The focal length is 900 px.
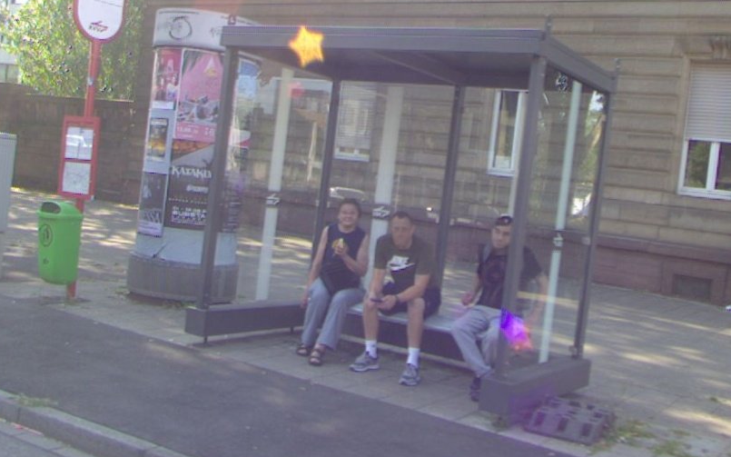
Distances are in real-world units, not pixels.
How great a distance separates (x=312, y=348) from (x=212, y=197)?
1458mm

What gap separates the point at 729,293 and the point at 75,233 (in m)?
10.1

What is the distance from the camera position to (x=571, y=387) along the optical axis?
6456 mm

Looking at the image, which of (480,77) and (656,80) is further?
(656,80)

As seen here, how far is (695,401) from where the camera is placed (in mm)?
7251

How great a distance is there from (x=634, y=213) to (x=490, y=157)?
2.95 m

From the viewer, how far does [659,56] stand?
14.6 m

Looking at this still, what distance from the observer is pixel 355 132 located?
18.1 m

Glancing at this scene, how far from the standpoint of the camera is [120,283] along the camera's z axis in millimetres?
10173

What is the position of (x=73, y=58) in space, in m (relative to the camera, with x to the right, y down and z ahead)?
(-12.27, -6.88, 37.60)

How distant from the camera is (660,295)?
47.4 ft

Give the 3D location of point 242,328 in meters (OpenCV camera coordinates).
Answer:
(-1.00, 0.79, 7.38)

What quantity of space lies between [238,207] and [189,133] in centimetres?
88

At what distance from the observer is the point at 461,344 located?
6.50 m

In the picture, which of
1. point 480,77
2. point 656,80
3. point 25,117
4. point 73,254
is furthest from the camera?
point 25,117

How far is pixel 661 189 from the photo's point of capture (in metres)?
14.5

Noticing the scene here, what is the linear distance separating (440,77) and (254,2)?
12852mm

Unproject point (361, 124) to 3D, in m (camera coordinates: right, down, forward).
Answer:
(-0.08, -2.02, 18.06)

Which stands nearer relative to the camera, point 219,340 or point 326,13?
point 219,340

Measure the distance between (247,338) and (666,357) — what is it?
429 cm

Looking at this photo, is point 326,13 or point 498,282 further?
point 326,13

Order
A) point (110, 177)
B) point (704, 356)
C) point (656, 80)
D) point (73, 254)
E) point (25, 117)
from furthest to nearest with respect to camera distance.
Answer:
point (25, 117) > point (110, 177) > point (656, 80) > point (704, 356) > point (73, 254)

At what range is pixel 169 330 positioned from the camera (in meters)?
7.70
